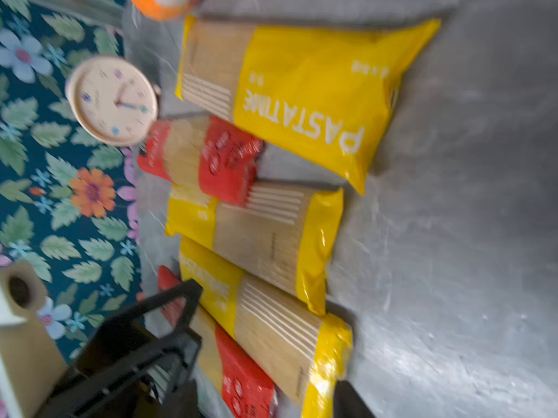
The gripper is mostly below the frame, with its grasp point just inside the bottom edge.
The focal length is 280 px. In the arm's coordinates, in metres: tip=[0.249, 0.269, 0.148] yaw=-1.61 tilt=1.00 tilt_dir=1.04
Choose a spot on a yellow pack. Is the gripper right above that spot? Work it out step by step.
Yellow pack: at (303, 86)
Spot straight below the gripper: (259, 393)
Offset right in the image ~ -0.072 m (measured in the arm's xy plane; from this camera angle, the point appears right of the landing spot)
Offset up in the image ~ 0.145 m
Image right, in the arm's axes = (cos(yaw), sin(yaw)) = (cos(-1.61), sin(-1.61)) = (-0.039, -0.999)
Image up, in the arm's axes = (-sin(yaw), cos(yaw)) = (0.999, -0.039)
Move = offset right * image right + offset up * image up = -0.072 * (-0.039, -0.999) + 0.145 * (0.999, -0.039) = (0.148, 0.066) m
Goal = tip + move = (0.249, 0.269) + (0.148, 0.066) = (0.397, 0.335) m
Length of the move = sqrt(0.148**2 + 0.066**2) = 0.162 m
Lined up (within 0.02 m)? 0.162 >= 0.02, so no
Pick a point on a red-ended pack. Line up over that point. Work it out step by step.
Red-ended pack: at (242, 384)
Spot straight below the gripper: (259, 393)
Offset right in the image ~ -0.160 m
Offset up in the image ~ -0.103 m (measured in the arm's xy plane; from this camera angle, the point appears above the landing spot)
Image right, in the arm's axes = (cos(yaw), sin(yaw)) = (cos(-1.61), sin(-1.61)) = (-0.039, -0.999)
Image up, in the arm's axes = (-sin(yaw), cos(yaw)) = (0.999, -0.039)
Move = offset right * image right + offset up * image up = -0.160 * (-0.039, -0.999) + (-0.103) * (0.999, -0.039) = (-0.097, 0.164) m
Goal = tip + move = (0.249, 0.269) + (-0.097, 0.164) = (0.152, 0.433) m
Length of the move = sqrt((-0.097)**2 + 0.164**2) = 0.191 m
Already lined up (within 0.02 m)? 0.191 >= 0.02, so no
